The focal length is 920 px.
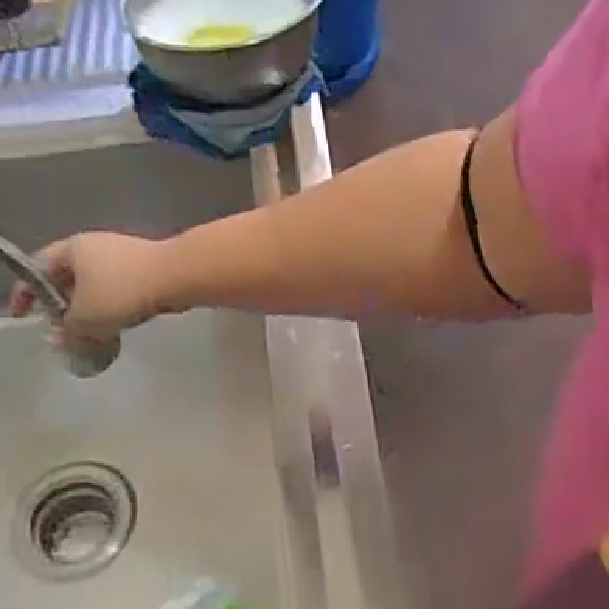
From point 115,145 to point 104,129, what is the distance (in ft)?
0.10

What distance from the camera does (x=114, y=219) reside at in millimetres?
915

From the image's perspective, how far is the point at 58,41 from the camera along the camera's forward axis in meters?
0.96

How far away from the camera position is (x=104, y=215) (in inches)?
35.79

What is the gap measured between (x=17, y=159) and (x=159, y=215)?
5.85 inches

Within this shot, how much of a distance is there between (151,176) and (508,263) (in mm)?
506

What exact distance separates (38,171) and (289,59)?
0.25m

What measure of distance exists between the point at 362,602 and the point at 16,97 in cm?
62.0

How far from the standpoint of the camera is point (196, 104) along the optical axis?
86.0cm

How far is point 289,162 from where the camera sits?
0.90m

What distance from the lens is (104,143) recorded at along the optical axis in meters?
0.85

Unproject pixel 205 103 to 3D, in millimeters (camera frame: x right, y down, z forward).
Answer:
(-93, -190, 861)

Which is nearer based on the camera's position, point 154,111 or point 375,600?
point 375,600

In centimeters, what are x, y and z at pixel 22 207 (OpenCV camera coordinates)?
(-26.8, -9.3, 87.9)

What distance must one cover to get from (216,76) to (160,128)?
7.0 centimetres

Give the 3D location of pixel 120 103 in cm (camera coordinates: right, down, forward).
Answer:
(-18.7, -20.5, 93.2)

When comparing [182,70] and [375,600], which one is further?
[182,70]

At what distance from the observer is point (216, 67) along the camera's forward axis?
0.84 metres

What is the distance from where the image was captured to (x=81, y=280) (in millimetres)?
599

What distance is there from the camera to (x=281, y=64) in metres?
0.85
